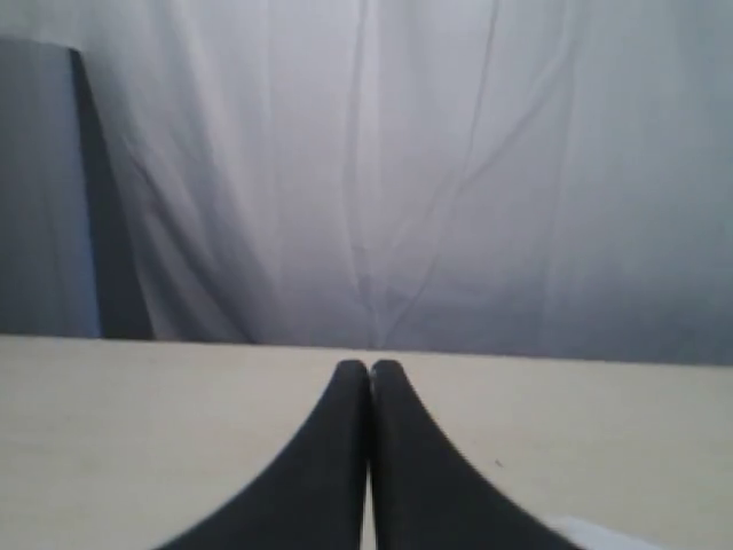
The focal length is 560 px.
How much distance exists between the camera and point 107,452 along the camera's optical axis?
0.501 meters

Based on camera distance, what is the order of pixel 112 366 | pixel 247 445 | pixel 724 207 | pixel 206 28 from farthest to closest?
pixel 724 207, pixel 206 28, pixel 112 366, pixel 247 445

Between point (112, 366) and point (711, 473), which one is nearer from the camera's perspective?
point (711, 473)

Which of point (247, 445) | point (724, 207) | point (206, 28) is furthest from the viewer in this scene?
point (724, 207)

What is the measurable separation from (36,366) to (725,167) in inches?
35.74

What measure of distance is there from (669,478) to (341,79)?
23.17 inches

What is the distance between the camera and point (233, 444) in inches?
20.72

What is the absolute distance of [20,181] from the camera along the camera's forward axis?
2.849 ft

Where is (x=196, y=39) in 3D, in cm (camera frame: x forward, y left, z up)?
(73.5, 21.8, 27.2)

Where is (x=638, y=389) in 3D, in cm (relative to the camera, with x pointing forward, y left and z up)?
(69.0, -33.2, -16.9)

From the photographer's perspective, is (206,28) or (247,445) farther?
(206,28)

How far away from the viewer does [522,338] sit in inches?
34.46

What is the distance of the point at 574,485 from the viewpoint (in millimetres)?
516

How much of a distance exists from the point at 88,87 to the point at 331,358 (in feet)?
1.696

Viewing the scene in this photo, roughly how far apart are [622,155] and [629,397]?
1.087 ft

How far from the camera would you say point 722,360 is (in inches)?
34.90

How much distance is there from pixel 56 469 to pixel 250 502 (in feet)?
1.638

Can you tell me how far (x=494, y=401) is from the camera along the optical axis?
2.078 feet

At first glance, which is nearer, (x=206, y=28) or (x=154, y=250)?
(x=206, y=28)

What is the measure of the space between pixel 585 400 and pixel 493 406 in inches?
4.56

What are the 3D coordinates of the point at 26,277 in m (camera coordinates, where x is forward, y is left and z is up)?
(0.919, 0.544, -0.046)

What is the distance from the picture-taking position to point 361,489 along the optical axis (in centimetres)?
8.5

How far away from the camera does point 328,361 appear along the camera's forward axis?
68.1 cm
